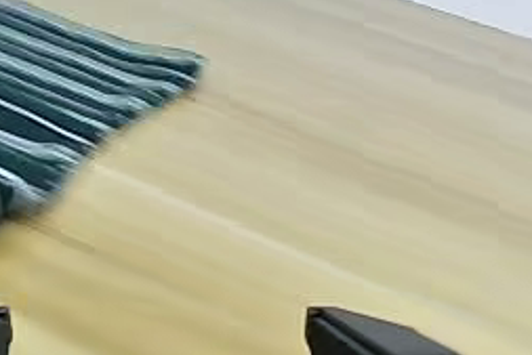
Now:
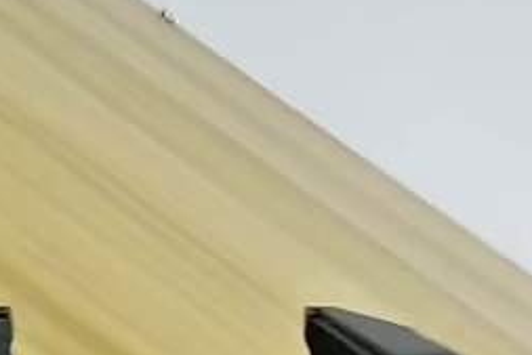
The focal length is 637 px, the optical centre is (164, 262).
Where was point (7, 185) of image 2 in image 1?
[100, 15]
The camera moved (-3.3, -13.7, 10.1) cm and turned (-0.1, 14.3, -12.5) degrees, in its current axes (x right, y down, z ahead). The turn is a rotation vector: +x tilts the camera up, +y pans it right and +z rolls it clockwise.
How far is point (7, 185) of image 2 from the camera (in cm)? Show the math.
In image 1: (100, 15)
Lens distortion: small
Corrected for the turn = (100, 15) rotated by (0.1, -14.3, 12.5) degrees = (-7, -24)
Disparity in y = -24 − 185 = -209 px
Pixels from centre = -24 − 262 = -286 px
Depth = (focal length × move down − pixels from centre × move ahead) / disparity = (637 × (-13.7) − (-286) × 10.1) / (-209) = (-8726.9 − (-2888.6)) / (-209) = -5838.3 / (-209) = 27.9 cm
